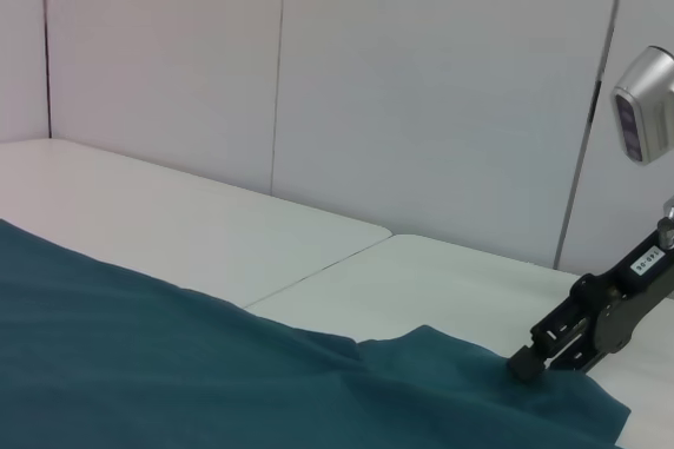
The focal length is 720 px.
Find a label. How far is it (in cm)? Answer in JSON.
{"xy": [655, 253], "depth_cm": 51.3}
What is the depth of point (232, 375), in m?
0.489
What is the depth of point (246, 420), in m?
0.441
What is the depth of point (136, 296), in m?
0.587
